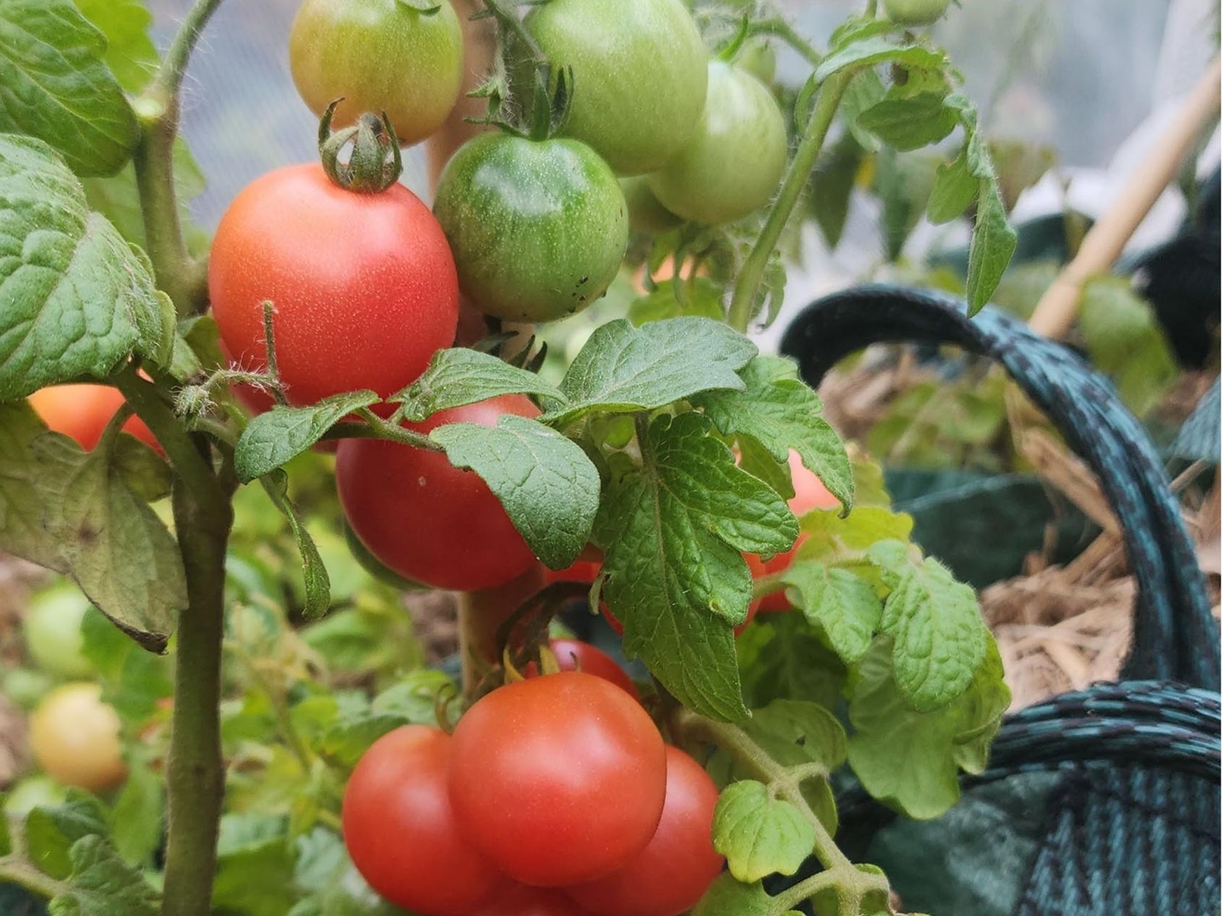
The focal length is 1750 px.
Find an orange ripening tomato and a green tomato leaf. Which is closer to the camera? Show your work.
Orange ripening tomato: at (85, 414), depth ≈ 41.1 cm
Green tomato leaf: at (687, 558), depth ≈ 35.1 cm
Compare the depths: 35.1 < 41.1
Closer: green tomato leaf
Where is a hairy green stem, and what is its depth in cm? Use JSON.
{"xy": [830, 876], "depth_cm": 37.1}
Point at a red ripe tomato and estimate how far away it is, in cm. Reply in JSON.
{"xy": [333, 283], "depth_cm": 34.3}
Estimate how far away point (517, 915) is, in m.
0.425
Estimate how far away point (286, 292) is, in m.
0.345
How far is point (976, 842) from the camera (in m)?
0.517
